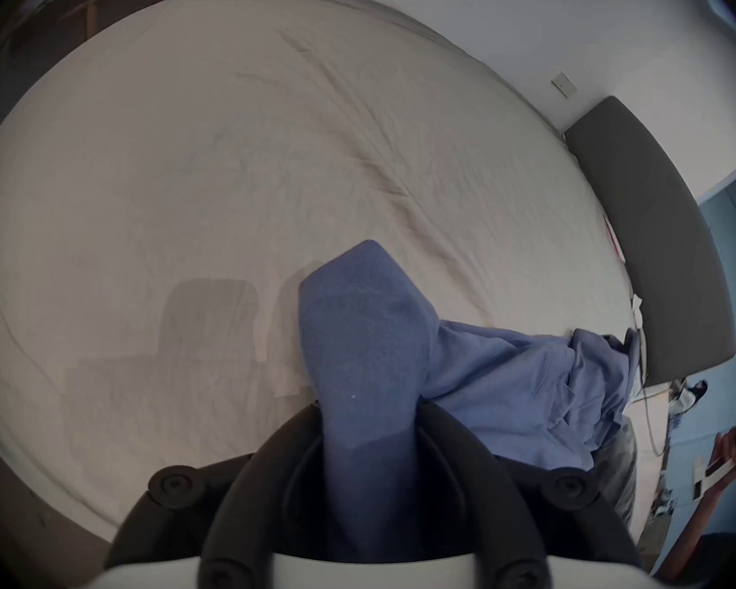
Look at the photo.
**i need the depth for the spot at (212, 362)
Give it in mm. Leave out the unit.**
104

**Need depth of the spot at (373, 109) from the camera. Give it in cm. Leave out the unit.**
20.6

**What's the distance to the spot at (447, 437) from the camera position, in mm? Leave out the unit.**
69

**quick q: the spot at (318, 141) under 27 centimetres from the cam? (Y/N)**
Y

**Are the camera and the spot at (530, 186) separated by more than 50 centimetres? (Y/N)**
N

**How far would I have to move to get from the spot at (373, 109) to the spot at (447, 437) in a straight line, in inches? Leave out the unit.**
10.7

